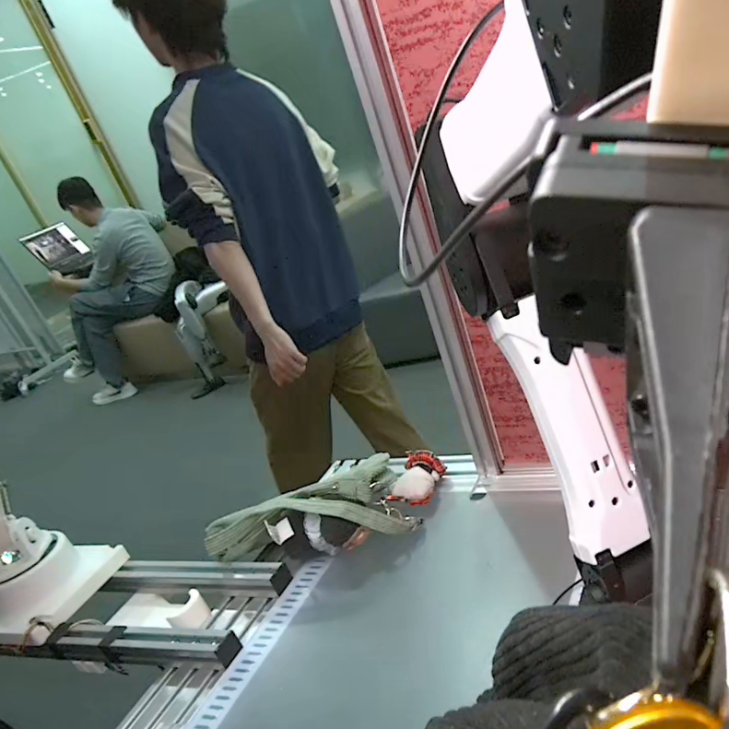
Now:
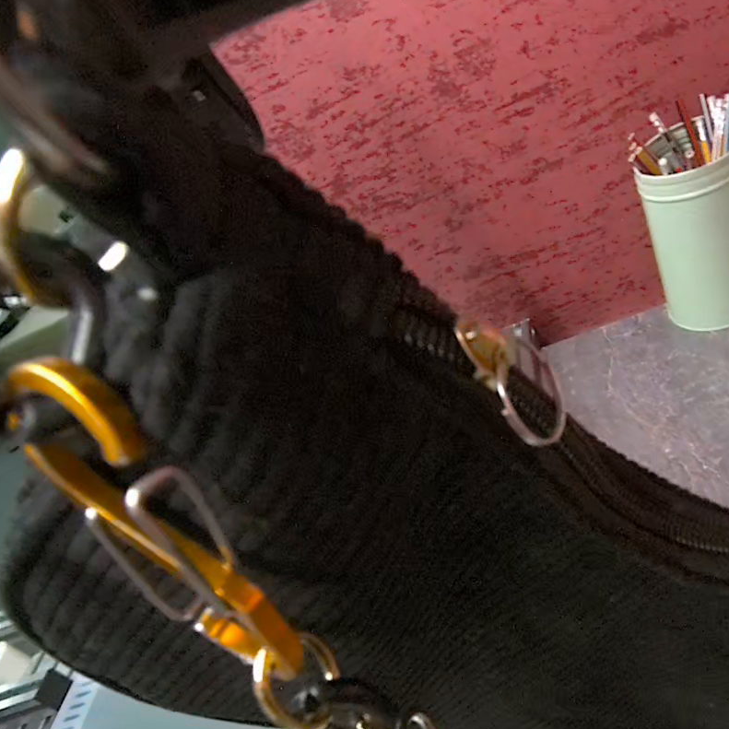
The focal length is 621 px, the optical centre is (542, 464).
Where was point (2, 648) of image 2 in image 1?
[195, 595]
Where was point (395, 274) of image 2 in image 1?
moved
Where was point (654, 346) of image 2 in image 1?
out of view
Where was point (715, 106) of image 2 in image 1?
out of view
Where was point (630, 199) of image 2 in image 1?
out of view
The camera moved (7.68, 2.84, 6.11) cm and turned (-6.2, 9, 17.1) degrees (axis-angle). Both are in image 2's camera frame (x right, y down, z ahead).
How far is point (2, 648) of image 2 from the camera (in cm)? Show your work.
Match in image 1: (195, 595)
Lens distortion: small, but non-square pixels can throw off triangulation
Estimated depth ~ 66.3 cm
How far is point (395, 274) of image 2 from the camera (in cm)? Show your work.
Match in image 1: it moved, so can't triangulate
Estimated depth ~ 8.4 cm
